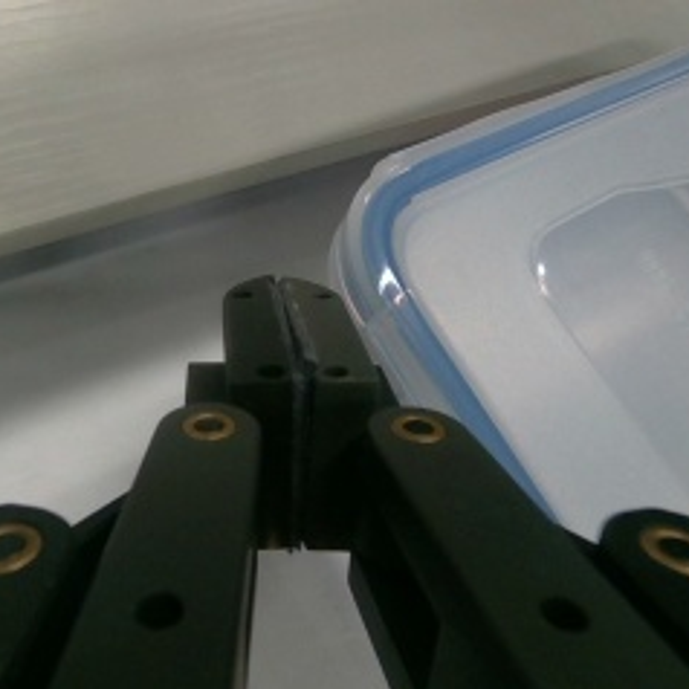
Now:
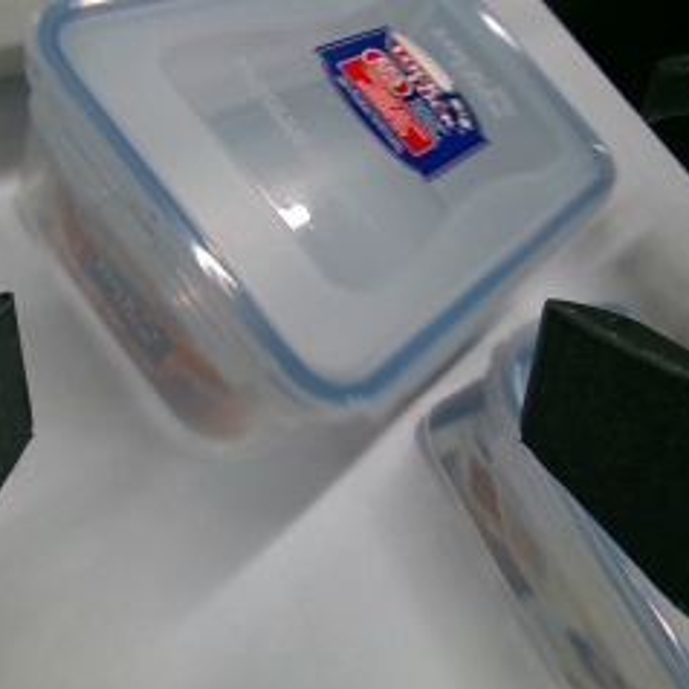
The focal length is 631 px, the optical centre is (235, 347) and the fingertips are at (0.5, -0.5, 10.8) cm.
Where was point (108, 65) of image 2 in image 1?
[458, 273]
